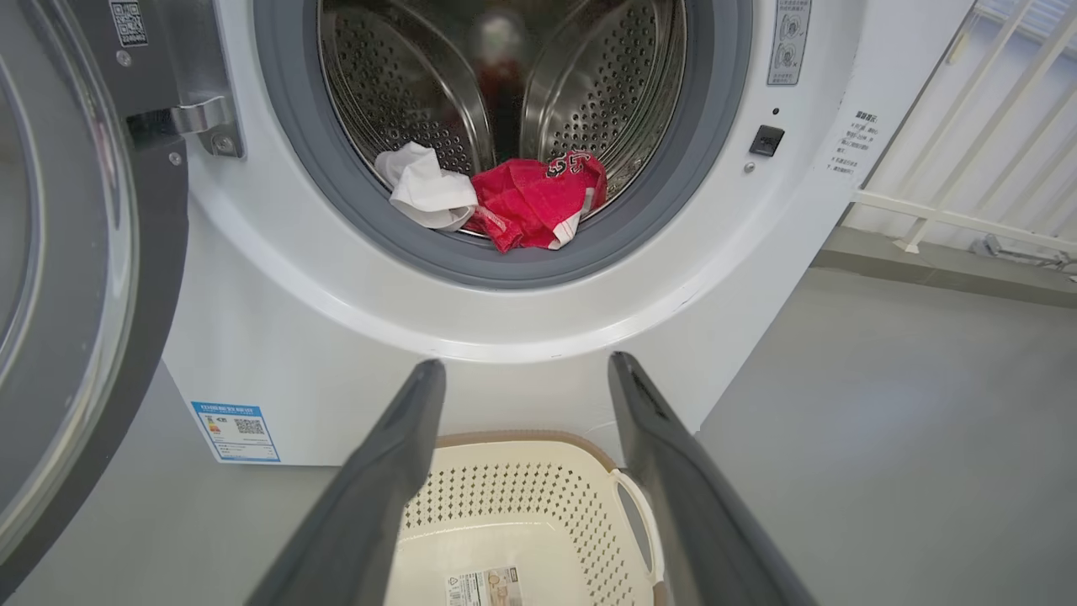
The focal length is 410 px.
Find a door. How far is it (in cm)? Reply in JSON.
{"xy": [161, 278], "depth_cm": 23.0}
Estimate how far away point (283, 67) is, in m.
0.245
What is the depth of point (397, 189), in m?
0.349
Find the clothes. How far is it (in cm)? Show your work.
Position in the image: (522, 202)
Edge pixels: (474, 213), (605, 194)
Span in pixels = sqrt((605 - 474)^2 + (213 - 194)^2) = 132 px
Real span ≈ 12.5 cm
Distance = focal length * real span / span in pixels = 410 * 12.5 / 132 = 38.8 cm
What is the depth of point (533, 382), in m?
0.415
